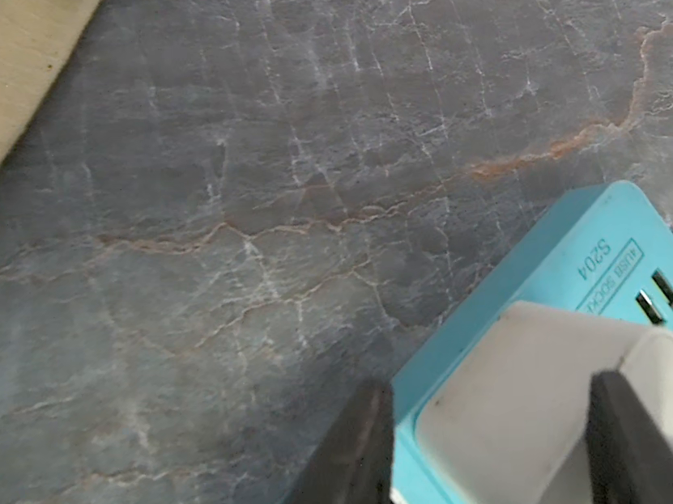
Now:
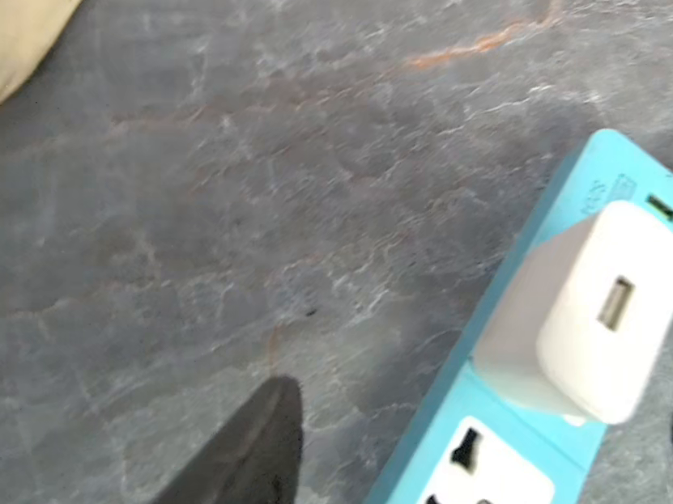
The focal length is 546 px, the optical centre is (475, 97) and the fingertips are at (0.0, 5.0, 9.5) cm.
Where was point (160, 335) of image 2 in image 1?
out of view
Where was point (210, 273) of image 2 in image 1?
[218, 460]
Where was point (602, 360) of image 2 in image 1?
out of view
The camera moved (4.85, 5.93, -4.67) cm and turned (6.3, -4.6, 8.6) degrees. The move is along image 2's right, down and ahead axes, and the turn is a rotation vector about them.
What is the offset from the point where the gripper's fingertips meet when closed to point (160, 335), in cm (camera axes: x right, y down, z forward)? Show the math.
Match in image 1: out of view, so can't triangulate
Depth by eye ≈ 17.6 cm
Right of the camera ≈ -10.2 cm
Down from the camera ≈ 7.2 cm
From the fingertips = (right, down, depth) − fingertips = (-10.2, 7.2, 17.6) − (0.0, 5.0, 9.5) = (-10.2, 2.2, 8.1) cm
Is that point where the fingertips would close? no
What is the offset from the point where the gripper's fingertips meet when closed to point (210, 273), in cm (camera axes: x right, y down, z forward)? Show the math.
Match in image 1: (218, 460)
Lens distortion: small
With the camera's turn undone = (218, 460) rotated by (-6.3, 4.6, -8.6) degrees = (314, 574)
Disparity in y = 574 − 273 = 301 px
Pixels from centre = 574 − 97 = 477 px
Depth = (focal length × move down − pixels from centre × move ahead) ÷ disparity = (546 × 5.93 − 477 × (-4.67)) ÷ 301 = (3237.78 − (-2227.59)) ÷ 301 = 5465.37 ÷ 301 = 18.2 cm
Right of the camera ≈ -8.9 cm
Down from the camera ≈ 5.5 cm
From the fingertips = (right, down, depth) − fingertips = (-8.9, 5.5, 18.2) − (0.0, 5.0, 9.5) = (-8.9, 0.5, 8.7) cm
Is that point where the fingertips would close? no
